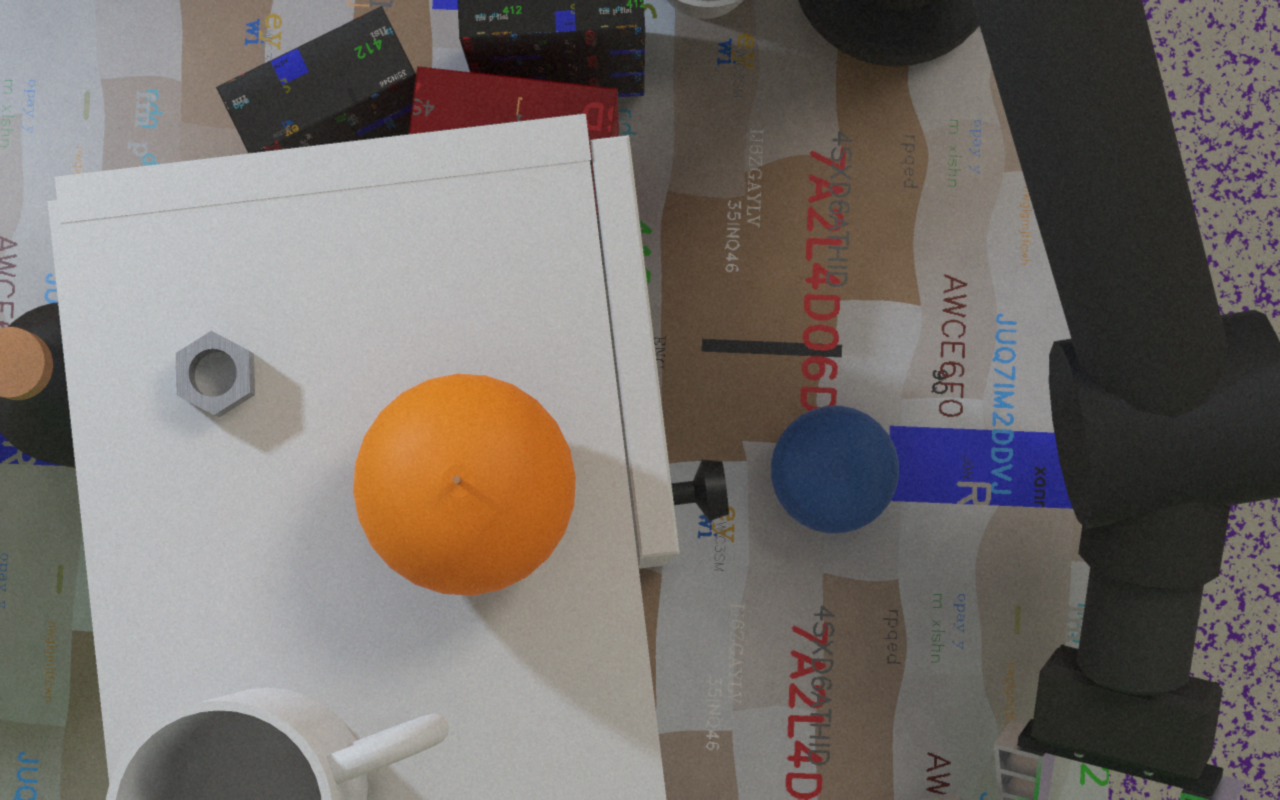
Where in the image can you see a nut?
[191, 361]

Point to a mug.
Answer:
(262, 751)

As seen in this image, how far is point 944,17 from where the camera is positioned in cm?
143.7

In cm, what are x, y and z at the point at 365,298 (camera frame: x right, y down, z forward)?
(-9.7, -3.6, 96.9)

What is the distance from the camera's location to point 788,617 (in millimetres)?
1450

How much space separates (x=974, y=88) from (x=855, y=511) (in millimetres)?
246

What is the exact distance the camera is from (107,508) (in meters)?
0.963

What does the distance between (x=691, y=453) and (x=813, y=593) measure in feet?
0.324

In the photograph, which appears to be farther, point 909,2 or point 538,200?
point 909,2

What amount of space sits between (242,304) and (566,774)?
202 mm

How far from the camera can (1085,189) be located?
1.132 m

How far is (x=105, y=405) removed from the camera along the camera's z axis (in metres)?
0.966

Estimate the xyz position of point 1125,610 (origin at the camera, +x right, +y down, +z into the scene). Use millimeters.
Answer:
(223, 97, 1254)

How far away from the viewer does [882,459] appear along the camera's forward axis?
4.587ft

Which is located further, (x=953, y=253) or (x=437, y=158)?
(x=953, y=253)

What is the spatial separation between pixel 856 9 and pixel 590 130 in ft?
0.711

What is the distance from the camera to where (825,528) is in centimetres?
140.9

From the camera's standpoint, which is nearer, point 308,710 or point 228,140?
point 308,710

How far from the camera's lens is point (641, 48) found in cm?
133.9
